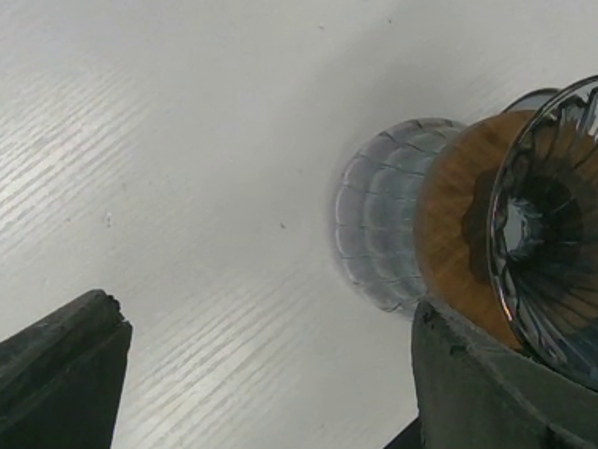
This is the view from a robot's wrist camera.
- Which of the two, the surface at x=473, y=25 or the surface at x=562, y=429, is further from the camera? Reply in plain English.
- Farther: the surface at x=473, y=25
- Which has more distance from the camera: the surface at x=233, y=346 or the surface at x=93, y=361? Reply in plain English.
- I'd go with the surface at x=233, y=346.
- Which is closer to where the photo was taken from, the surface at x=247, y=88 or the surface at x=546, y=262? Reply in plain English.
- The surface at x=546, y=262 is the nearer one.
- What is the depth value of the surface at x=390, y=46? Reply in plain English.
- About 381 millimeters.
